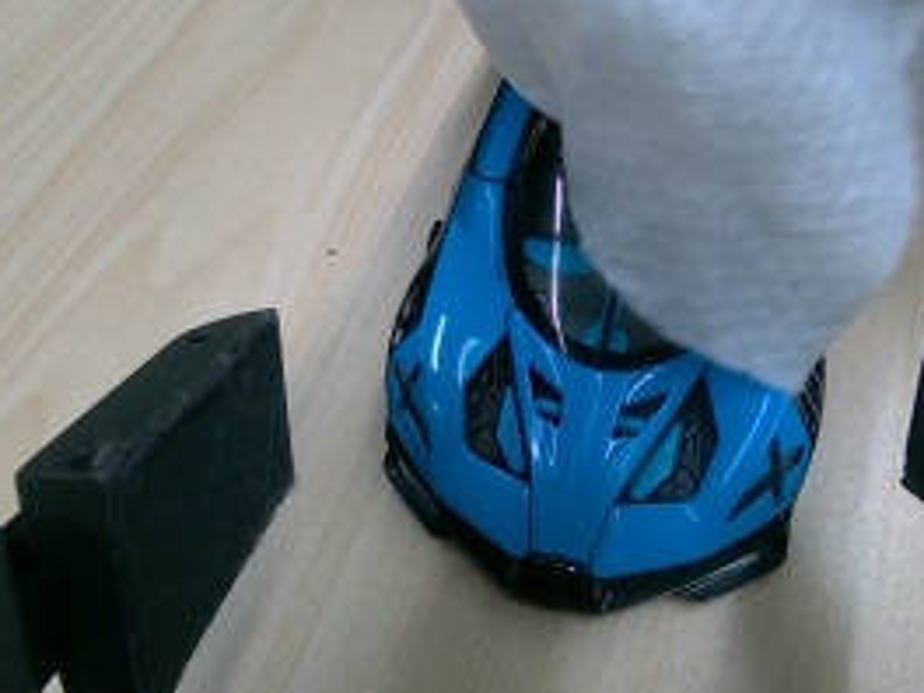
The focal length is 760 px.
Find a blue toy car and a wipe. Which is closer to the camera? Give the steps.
Blue toy car: at (607, 463), depth ≈ 11.3 cm
Wipe: at (694, 19), depth ≈ 8.8 cm
Depths: 8.8 < 11.3
Answer: wipe
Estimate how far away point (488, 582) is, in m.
0.123
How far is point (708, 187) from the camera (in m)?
0.096
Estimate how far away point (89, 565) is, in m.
0.062
